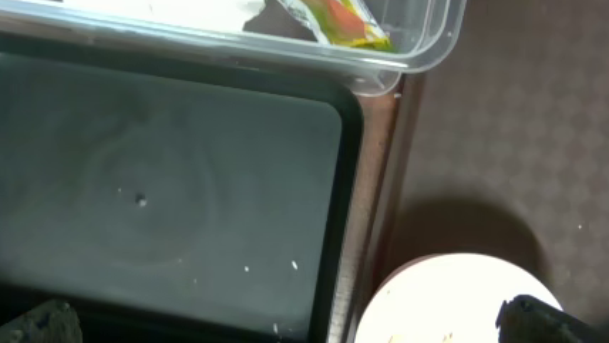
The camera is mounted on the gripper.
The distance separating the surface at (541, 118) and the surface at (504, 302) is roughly 11.6 centimeters.
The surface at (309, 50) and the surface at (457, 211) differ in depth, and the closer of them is the surface at (309, 50).
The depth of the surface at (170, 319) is 31.1 centimeters.
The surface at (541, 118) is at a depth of 29.5 centimeters.
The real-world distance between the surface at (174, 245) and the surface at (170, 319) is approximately 5.1 centimeters.
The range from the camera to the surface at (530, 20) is 29.2 centimeters.
